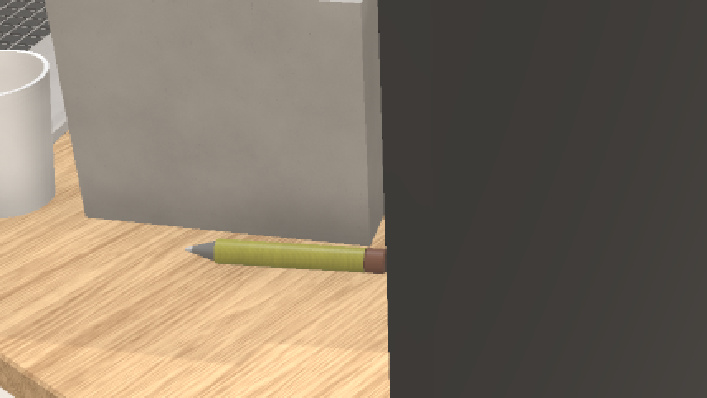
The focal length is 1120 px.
As the crow flies, the marker at (293, 256) to the point at (319, 227) is 4 cm.
Straight-line distance, the point at (324, 185) to the point at (415, 50): 40 cm.
From the viewpoint of this photo, the point at (415, 50) is 32 cm away.
In this image, the depth of the marker at (293, 256) is roughly 71 cm.
The estimated depth of the point at (185, 55) from the camera is 70 cm.
Looking at the point at (324, 185) and the point at (420, 109), the one further back is the point at (324, 185).
The image puts the point at (66, 65) at a depth of 72 cm.
The point at (365, 307) has a depth from the camera of 68 cm.
